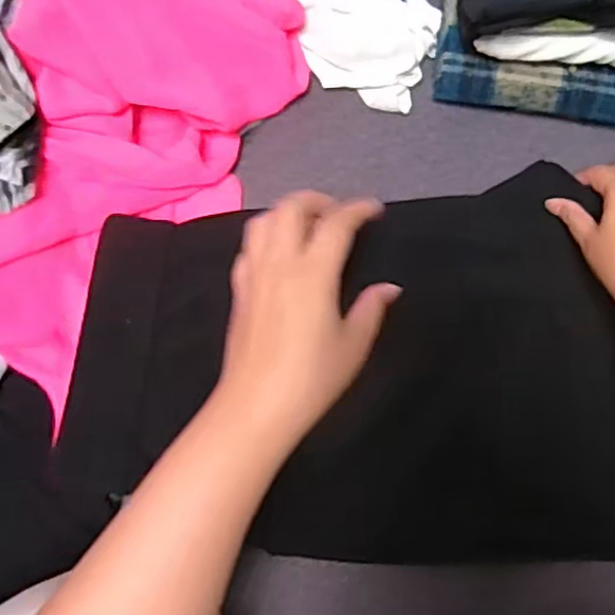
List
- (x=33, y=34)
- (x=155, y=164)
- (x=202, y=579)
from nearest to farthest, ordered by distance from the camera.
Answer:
(x=202, y=579) → (x=33, y=34) → (x=155, y=164)

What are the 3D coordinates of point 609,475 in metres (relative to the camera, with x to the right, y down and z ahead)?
(0.238, 0.133, 0.498)

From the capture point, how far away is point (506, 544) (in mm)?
498

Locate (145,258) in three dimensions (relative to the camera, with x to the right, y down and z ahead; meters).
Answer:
(-0.115, -0.037, 0.522)

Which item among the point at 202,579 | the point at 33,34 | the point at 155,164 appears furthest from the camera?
the point at 155,164

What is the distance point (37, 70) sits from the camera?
0.497 metres

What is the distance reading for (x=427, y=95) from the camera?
591mm

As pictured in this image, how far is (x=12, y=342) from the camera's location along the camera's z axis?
54.8cm

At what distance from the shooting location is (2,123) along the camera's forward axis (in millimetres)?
476

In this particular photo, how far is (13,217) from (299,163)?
0.739ft

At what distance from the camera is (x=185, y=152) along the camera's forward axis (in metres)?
0.562

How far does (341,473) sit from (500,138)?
331 millimetres

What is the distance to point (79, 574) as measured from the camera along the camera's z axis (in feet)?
1.159

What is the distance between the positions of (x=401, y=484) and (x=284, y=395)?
185 millimetres

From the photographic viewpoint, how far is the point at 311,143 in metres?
0.605

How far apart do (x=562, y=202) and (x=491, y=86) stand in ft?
0.387

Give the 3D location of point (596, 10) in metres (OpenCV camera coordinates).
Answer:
(0.210, -0.217, 0.450)

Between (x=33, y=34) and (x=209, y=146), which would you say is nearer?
(x=33, y=34)

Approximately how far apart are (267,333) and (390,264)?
0.187 m

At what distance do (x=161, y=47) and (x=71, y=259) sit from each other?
0.183 metres

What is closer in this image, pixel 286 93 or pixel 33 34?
pixel 33 34

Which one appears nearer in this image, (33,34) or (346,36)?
(33,34)

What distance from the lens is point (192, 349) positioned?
1.731ft
